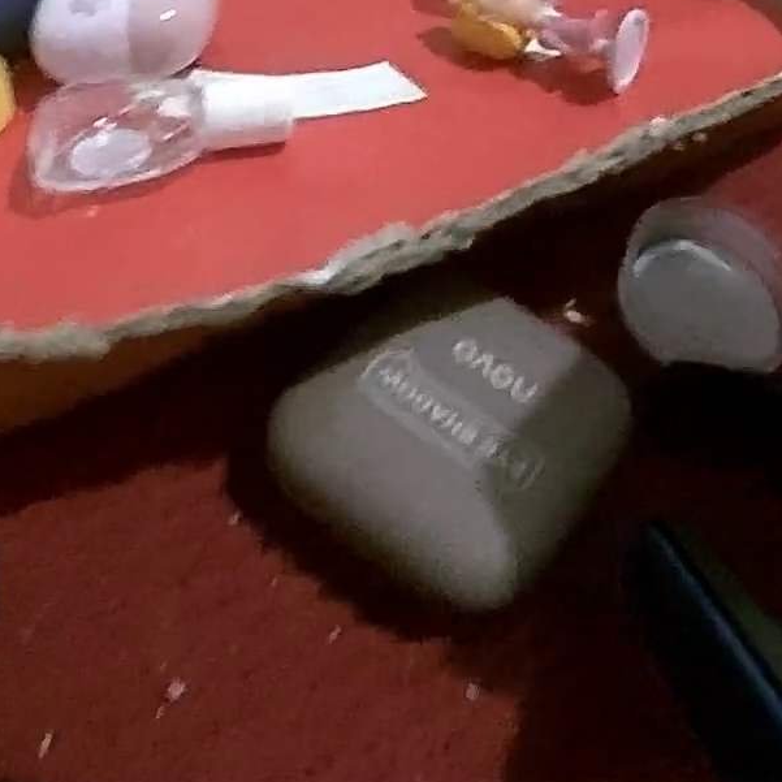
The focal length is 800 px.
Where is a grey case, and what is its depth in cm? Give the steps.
Location: (444, 452)
Opposite edges: (336, 356), (576, 523)
Apparent size = sqrt((576 - 336)^2 + (523 - 356)^2) = 292 px
Real size ≈ 4.4 cm
Distance = focal length * real size / apparent size = 800 * 4.4 / 292 = 12.1 cm
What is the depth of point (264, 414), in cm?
13.7
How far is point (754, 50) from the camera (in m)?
0.185
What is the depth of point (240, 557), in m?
0.121
